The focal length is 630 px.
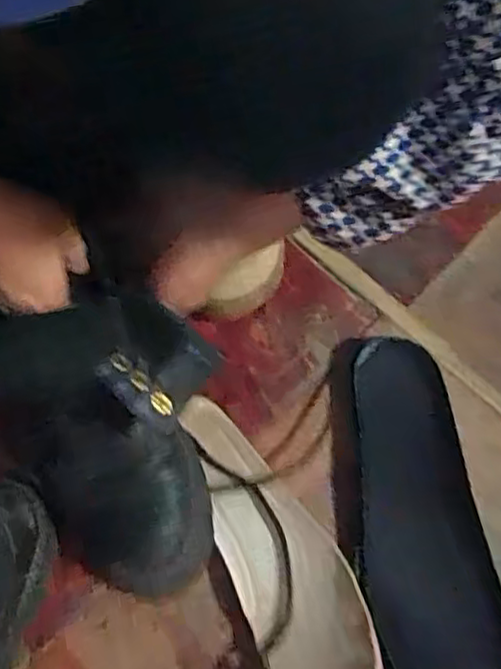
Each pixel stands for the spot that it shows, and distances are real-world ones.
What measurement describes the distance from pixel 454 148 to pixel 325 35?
9.1cm

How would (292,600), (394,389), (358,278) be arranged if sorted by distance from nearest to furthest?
(292,600) → (394,389) → (358,278)

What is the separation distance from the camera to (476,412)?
0.506m

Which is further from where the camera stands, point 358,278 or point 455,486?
point 358,278

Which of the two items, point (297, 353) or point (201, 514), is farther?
point (297, 353)

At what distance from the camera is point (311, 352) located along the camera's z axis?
522mm

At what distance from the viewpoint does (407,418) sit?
0.486 m

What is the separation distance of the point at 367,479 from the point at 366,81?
0.286m

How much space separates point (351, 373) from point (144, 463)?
16.8cm

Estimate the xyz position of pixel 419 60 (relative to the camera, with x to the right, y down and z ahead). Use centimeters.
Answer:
(7.7, -12.5, 27.8)

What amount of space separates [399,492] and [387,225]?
0.222m

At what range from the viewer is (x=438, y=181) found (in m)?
0.299

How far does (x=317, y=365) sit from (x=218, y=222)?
0.181 m

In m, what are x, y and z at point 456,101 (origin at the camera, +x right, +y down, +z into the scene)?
(0.089, -0.102, 0.271)

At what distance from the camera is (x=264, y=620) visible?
1.460 feet

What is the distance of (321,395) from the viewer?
0.502m

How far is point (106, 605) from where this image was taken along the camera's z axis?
0.457m

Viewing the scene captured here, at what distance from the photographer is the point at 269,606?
44.7cm

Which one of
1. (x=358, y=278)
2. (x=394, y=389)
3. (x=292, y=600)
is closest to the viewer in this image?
(x=292, y=600)

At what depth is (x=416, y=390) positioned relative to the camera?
0.489 meters

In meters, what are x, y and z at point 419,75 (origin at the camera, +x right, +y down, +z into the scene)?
(0.077, -0.119, 0.281)

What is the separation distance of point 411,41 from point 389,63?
0.052 feet

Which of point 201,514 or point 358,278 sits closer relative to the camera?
point 201,514
